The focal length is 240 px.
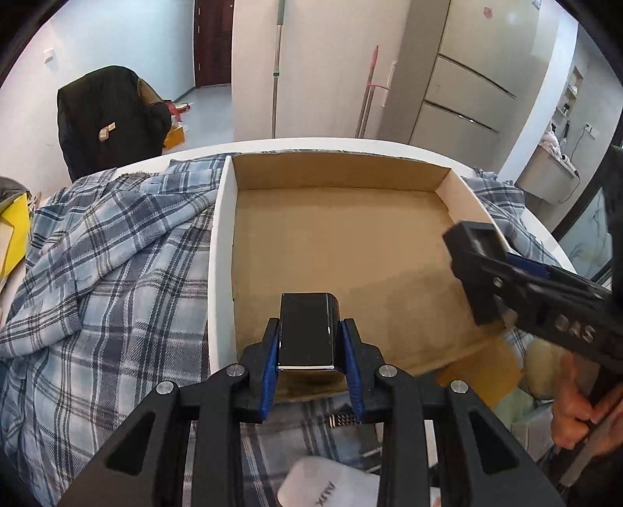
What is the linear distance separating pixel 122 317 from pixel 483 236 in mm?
270

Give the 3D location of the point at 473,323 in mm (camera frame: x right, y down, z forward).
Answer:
(131, 48, 157)

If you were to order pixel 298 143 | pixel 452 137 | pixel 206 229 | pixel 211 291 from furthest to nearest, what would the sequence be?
1. pixel 452 137
2. pixel 298 143
3. pixel 206 229
4. pixel 211 291

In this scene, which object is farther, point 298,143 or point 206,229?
point 298,143

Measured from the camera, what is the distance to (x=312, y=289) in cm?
16.5

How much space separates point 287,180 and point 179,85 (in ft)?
12.23

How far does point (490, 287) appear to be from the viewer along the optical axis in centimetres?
11.1

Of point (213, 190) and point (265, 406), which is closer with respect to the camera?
point (265, 406)

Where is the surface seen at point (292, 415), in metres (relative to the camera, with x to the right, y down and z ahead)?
(-0.011, 0.085, 0.115)

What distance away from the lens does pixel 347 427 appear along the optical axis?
0.12m

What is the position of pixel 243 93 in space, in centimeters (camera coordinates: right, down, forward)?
(-40.0, -99.6, 110.9)

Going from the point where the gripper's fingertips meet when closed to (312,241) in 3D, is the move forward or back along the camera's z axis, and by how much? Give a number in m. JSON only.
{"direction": "forward", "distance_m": 0.058}

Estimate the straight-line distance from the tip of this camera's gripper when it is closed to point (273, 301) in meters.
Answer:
0.04

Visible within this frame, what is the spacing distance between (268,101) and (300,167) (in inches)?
51.70

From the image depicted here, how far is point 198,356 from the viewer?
5.15 inches

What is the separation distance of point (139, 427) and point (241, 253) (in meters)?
0.14

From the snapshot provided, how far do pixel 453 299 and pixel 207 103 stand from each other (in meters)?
3.35

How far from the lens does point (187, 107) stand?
2152 millimetres

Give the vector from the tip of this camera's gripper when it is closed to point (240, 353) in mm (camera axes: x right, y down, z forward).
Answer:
(-42, 19, 2)

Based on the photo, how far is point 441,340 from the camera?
0.15 m

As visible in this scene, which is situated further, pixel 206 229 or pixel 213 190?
pixel 213 190

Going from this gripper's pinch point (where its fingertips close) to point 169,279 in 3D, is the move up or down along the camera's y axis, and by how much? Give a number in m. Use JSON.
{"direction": "up", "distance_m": 0.024}

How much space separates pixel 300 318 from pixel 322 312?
10mm

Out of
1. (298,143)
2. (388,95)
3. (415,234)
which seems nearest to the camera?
(415,234)

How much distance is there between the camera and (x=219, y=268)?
0.13m

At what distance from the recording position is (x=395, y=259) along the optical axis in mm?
190

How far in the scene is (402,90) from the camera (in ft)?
3.20
